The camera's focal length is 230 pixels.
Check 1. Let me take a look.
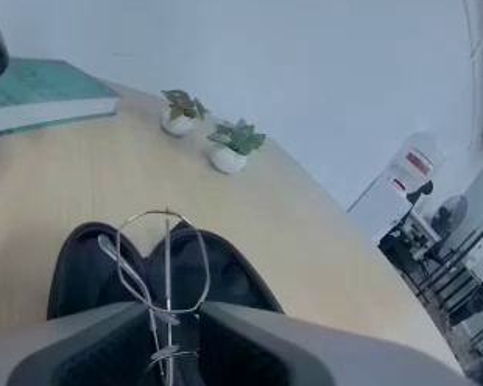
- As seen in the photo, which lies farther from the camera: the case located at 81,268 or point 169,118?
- point 169,118
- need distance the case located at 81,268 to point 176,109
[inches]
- 12.5 inches
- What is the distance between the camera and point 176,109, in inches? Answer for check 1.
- 14.7 inches
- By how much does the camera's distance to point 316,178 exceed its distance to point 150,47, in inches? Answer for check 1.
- 33.3 inches
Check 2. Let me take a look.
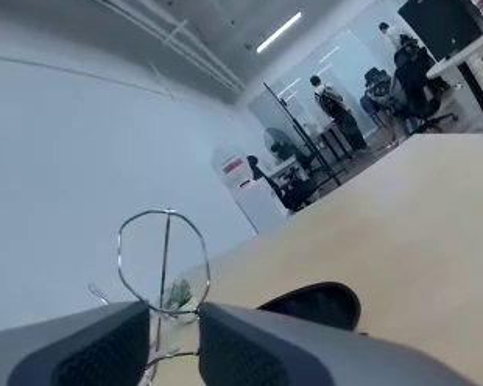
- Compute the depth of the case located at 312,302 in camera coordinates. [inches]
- 11.5 inches
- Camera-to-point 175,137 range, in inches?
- 75.2 inches
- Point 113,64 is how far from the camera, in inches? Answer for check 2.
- 67.2 inches
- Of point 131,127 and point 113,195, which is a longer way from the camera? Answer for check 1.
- point 131,127
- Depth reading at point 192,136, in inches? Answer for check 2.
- 89.4 inches
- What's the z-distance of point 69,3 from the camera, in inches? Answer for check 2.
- 63.4 inches
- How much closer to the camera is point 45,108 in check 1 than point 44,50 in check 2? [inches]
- 32.1 inches
